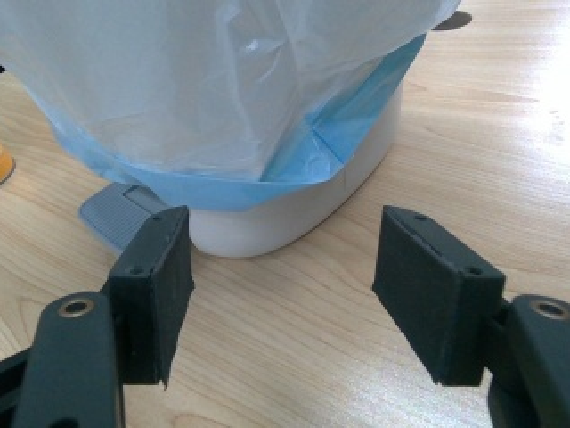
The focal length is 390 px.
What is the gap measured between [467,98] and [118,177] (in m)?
0.242

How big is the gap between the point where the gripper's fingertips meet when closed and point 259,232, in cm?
8.0

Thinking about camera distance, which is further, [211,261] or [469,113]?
[469,113]

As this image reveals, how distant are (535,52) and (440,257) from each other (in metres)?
0.316

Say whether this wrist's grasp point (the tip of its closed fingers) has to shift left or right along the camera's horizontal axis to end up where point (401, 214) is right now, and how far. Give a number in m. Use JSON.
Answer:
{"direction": "right", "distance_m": 0.030}

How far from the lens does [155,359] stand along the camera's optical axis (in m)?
0.070

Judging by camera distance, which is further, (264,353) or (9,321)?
(9,321)

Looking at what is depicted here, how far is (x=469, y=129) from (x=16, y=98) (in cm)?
49.4

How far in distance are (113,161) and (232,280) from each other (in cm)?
8.4

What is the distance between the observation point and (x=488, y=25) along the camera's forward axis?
363 mm

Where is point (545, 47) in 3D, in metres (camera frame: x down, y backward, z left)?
(-0.130, -0.318, -0.202)

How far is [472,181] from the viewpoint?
0.227 m

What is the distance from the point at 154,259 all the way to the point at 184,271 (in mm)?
18

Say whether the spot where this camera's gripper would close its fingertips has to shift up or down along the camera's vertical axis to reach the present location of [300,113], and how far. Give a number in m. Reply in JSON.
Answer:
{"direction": "up", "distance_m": 0.044}

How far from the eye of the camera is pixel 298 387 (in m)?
0.158

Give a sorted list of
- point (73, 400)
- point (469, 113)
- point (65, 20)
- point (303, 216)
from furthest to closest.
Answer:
point (469, 113)
point (303, 216)
point (65, 20)
point (73, 400)

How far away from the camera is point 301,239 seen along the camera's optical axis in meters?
0.214

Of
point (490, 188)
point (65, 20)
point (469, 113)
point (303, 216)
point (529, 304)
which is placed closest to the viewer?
point (529, 304)

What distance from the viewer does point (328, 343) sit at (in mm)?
170

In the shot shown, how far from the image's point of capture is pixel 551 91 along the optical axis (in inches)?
10.84

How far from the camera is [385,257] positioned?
0.329 ft

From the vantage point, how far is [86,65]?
0.117 m

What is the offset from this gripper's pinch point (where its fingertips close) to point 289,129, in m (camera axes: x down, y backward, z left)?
(-0.038, -0.033, -0.003)

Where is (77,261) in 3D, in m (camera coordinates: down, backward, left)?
(0.029, -0.227, 0.128)

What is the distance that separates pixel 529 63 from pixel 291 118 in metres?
0.255

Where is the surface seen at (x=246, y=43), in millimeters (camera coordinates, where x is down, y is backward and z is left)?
(-50, -113, 11)

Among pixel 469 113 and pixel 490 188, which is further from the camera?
pixel 469 113
